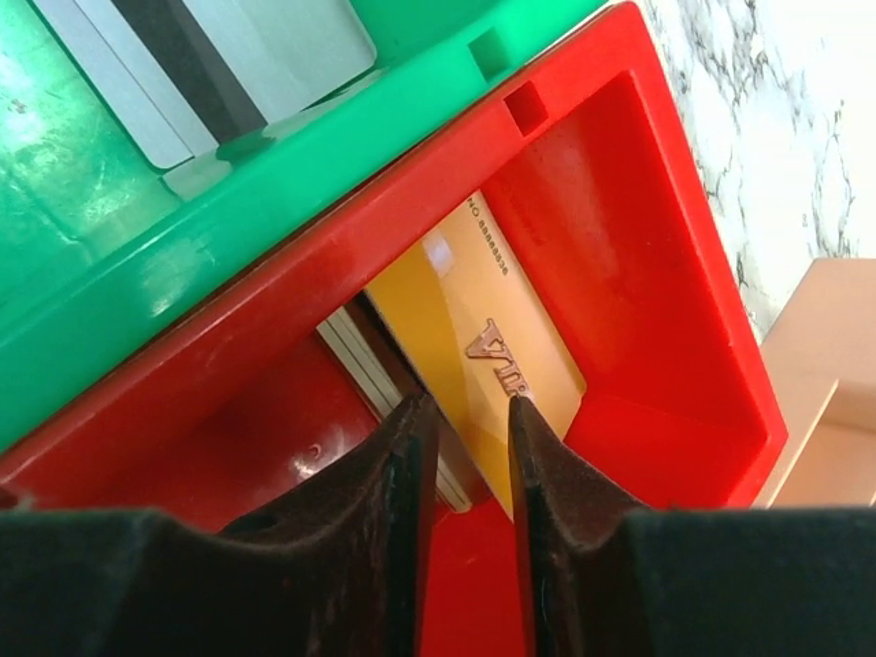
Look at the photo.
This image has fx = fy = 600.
Along the direction of approach, how far does the gold card near (453,297) lie ahead of the tips? Give it in millimetres. Digits only. 30
What's the left-right separation from the fingertips to the gold card near (453,297)? Give it in millimetres. Digits only. Positive means right. -5
